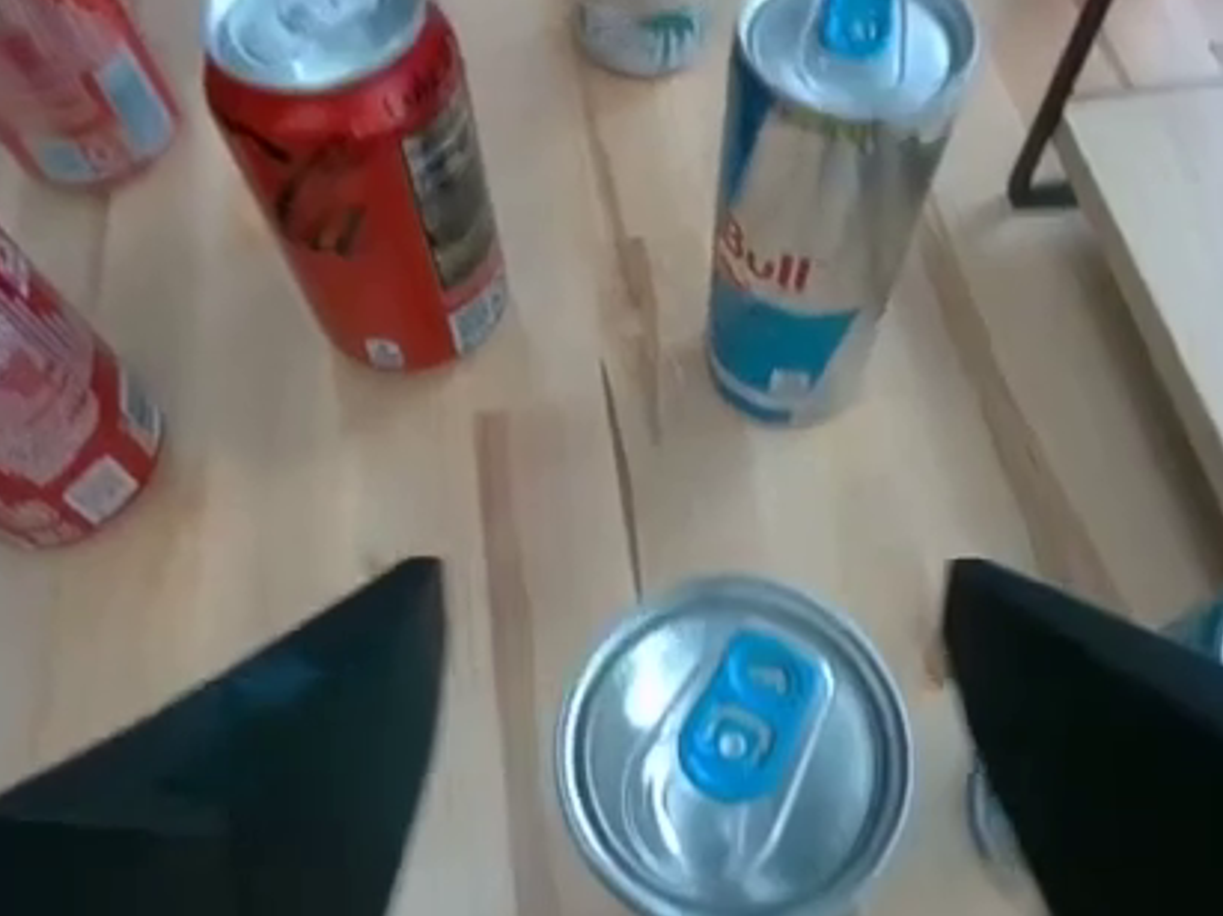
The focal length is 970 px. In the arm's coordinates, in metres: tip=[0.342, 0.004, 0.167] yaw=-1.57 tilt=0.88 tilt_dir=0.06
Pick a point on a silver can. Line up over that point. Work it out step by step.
Silver can: at (736, 733)
Going straight down, the gripper lands at: (719, 699)
Error right in the image ≈ 0.002 m
Error up in the image ≈ -0.004 m
Image right, in the arm's axes = (cos(yaw), sin(yaw)) = (cos(-1.57), sin(-1.57)) = (0.001, -1.000)
Image up, in the arm's axes = (-sin(yaw), cos(yaw)) = (1.000, 0.001)
Move = error right · image right + error up · image up = 0.002 · (0.001, -1.000) + (-0.004) · (1.000, 0.001) = (-0.004, -0.002) m
Target = tip + move = (0.342, 0.004) + (-0.004, -0.002) = (0.338, 0.002) m
Length of the move = √((-0.004)² + (-0.002)²) = 0.004 m
Lined up to begin with (within 0.02 m)? 0.004 < 0.02, so yes
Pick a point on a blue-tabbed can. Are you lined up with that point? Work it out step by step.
Blue-tabbed can: at (855, 40)
Going straight down, the gripper lands at: (719, 699)
Error right in the image ≈ 0.035 m
Error up in the image ≈ 0.139 m
Image right, in the arm's axes = (cos(yaw), sin(yaw)) = (cos(-1.57), sin(-1.57)) = (0.001, -1.000)
Image up, in the arm's axes = (-sin(yaw), cos(yaw)) = (1.000, 0.001)
Move = error right · image right + error up · image up = 0.035 · (0.001, -1.000) + 0.139 · (1.000, 0.001) = (0.139, -0.035) m
Target = tip + move = (0.342, 0.004) + (0.139, -0.035) = (0.481, -0.031) m
Length of the move = √(0.139² + (-0.035)²) = 0.143 m
Lined up (within 0.02 m)? 0.143 ≥ 0.02, so no
